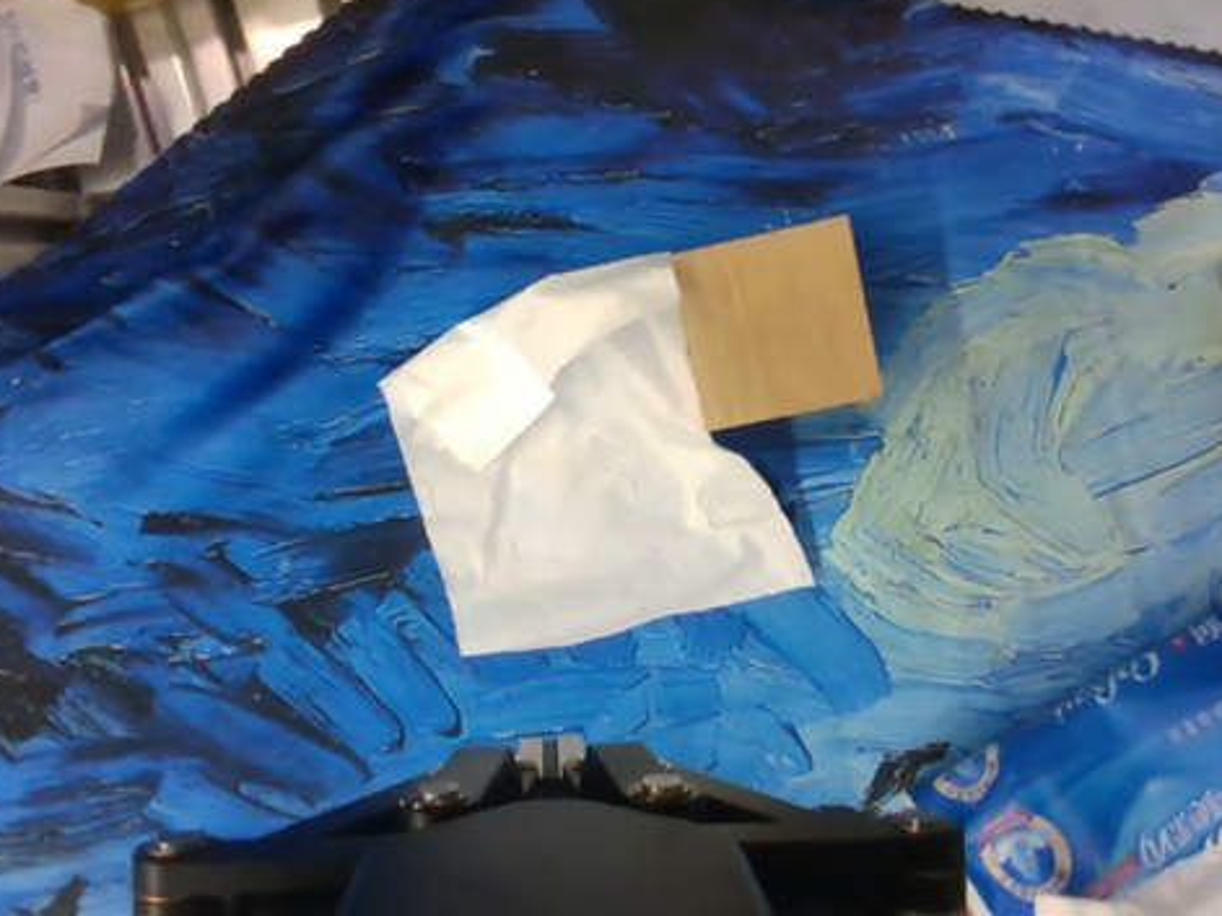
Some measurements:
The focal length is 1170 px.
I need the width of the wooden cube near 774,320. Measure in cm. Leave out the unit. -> 5.8
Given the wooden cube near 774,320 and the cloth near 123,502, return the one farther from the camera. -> cloth
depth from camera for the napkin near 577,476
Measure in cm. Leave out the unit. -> 43.6
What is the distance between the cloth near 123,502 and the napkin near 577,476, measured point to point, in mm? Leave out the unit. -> 181
